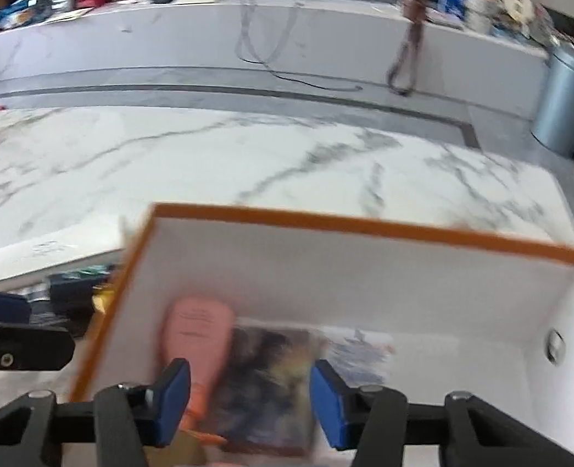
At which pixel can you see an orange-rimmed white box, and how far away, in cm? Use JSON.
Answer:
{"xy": [368, 225], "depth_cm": 23.7}

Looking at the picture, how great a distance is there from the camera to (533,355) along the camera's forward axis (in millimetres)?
276

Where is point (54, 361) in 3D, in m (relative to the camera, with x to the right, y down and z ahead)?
(-0.092, 0.050, 0.140)

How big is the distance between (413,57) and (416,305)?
58.18 inches

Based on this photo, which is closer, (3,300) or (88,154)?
(3,300)

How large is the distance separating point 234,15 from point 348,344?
1579 mm

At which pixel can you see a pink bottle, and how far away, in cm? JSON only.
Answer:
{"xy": [198, 330], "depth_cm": 26.1}

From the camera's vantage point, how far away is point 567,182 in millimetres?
1208

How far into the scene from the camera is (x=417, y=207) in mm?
426

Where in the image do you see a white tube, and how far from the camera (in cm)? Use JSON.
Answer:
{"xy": [360, 346], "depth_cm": 29.3}

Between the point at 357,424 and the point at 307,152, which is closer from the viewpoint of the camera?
the point at 357,424

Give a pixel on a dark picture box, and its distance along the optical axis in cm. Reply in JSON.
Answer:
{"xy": [267, 390], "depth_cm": 25.1}

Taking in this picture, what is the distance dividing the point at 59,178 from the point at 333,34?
134.8 centimetres

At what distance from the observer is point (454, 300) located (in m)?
0.273

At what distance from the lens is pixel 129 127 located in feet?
1.774

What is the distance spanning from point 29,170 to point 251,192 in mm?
313

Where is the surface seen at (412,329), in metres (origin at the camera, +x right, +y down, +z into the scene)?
(0.097, 0.071, 0.301)

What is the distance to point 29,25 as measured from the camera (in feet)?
5.438

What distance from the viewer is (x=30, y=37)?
1.695 meters

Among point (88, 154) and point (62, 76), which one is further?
point (62, 76)

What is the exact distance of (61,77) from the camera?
178.4 cm
